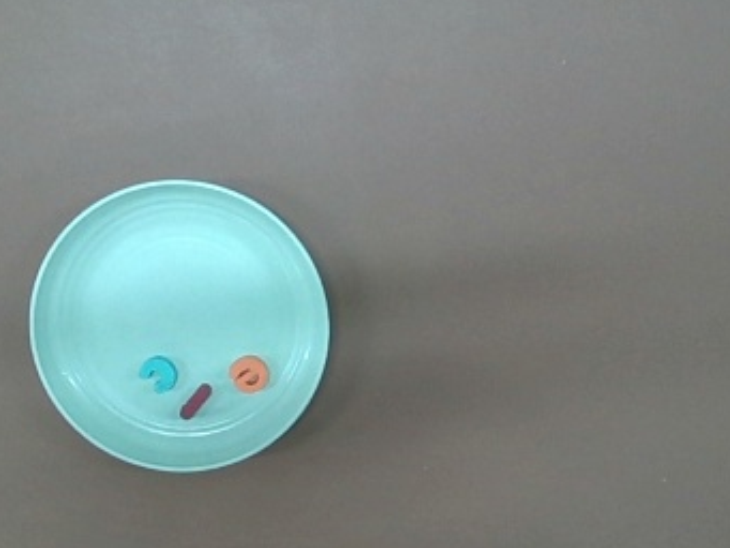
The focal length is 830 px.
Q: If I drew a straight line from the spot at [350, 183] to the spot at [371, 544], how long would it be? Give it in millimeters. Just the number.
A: 262
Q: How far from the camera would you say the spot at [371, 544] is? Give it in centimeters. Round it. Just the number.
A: 60
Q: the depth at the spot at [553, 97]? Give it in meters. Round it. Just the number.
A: 0.56
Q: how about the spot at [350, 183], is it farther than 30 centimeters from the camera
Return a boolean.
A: True
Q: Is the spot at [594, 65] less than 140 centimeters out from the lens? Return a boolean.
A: True
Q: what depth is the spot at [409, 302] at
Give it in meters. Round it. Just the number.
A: 0.58
